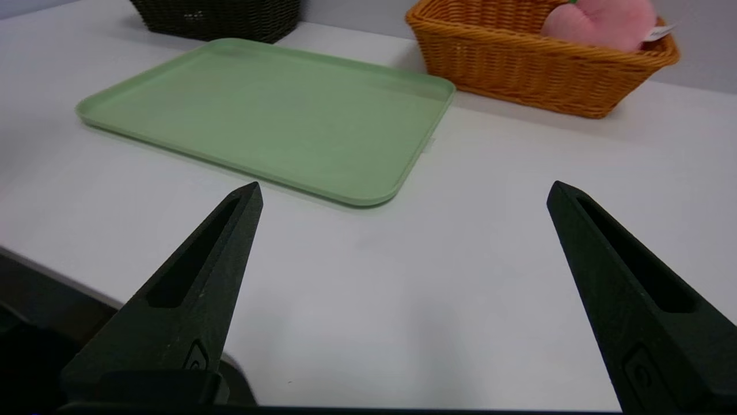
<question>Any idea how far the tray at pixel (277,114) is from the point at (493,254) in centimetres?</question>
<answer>Straight line: 27.9 centimeters.</answer>
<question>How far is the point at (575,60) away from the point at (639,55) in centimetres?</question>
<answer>About 5.6 centimeters.</answer>
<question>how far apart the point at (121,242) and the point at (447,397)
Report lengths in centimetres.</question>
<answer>Roughly 25.6 centimeters.</answer>
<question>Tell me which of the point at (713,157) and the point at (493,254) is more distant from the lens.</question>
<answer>the point at (713,157)</answer>
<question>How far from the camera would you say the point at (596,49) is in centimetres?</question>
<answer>That's 37.4 centimeters.</answer>
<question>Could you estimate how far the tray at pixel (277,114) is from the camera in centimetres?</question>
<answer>Approximately 41.9 centimeters.</answer>
